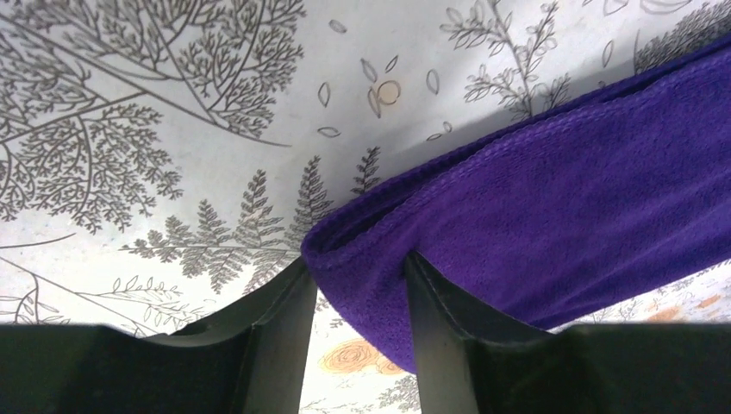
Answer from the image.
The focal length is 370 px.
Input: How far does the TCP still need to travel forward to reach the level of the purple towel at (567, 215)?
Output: Around 1.8 cm.
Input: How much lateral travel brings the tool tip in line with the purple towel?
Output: Right by 8.7 cm.
